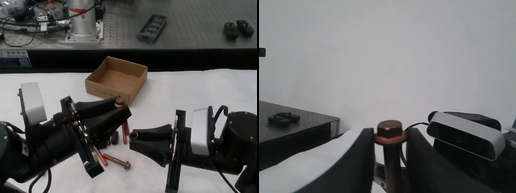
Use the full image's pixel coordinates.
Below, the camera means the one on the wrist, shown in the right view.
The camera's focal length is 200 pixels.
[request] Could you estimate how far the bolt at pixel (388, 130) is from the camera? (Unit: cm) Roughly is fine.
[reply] 11 cm
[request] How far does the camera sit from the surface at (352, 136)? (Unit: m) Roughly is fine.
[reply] 0.84 m
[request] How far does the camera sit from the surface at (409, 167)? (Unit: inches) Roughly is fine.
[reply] 4 in
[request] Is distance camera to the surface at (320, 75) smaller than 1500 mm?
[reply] yes
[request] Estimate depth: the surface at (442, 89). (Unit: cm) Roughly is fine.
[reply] 77 cm
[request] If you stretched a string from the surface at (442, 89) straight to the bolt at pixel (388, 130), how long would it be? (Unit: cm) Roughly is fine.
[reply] 69 cm
